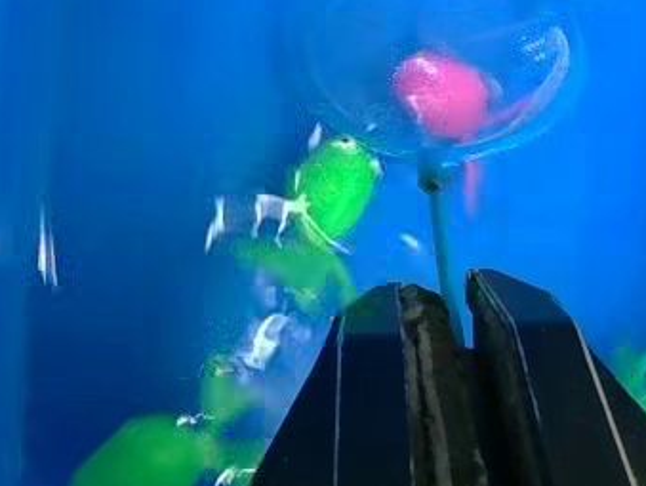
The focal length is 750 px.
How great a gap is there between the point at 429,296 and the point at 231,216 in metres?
0.08

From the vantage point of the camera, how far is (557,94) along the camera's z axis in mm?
184

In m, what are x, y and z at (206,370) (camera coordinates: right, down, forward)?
(-0.023, 0.026, 0.155)

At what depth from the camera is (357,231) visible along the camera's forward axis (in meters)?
0.17

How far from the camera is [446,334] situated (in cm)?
7.9

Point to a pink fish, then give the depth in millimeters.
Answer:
(441, 92), 170 millimeters

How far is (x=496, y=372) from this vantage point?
7.3 centimetres

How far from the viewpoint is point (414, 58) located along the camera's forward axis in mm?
169

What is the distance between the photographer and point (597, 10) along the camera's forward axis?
18.8 cm

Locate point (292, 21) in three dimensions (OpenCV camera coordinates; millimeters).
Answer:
(-6, -48, 162)

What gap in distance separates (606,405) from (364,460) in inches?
0.88

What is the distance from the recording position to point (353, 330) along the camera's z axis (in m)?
0.08

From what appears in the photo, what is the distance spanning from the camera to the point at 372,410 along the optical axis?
66mm

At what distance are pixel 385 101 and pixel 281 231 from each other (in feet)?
0.12
